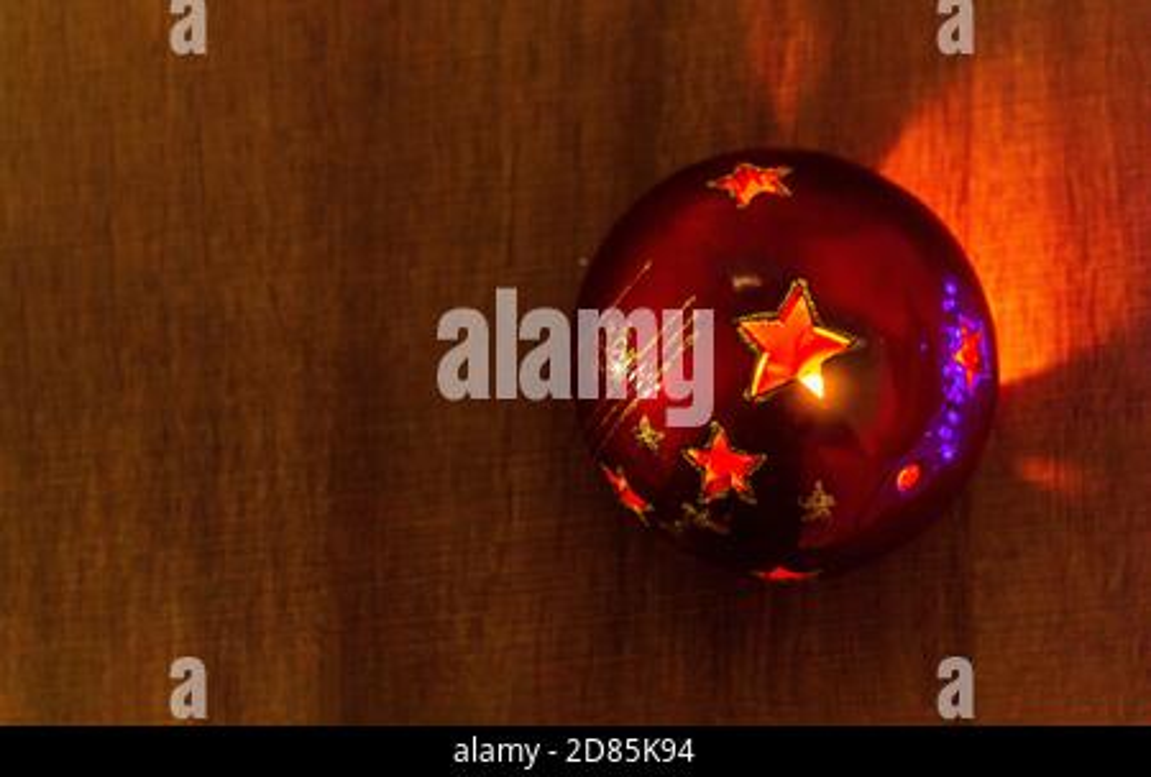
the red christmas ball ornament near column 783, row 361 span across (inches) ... 3.9
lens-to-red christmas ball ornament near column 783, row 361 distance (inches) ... 17.5
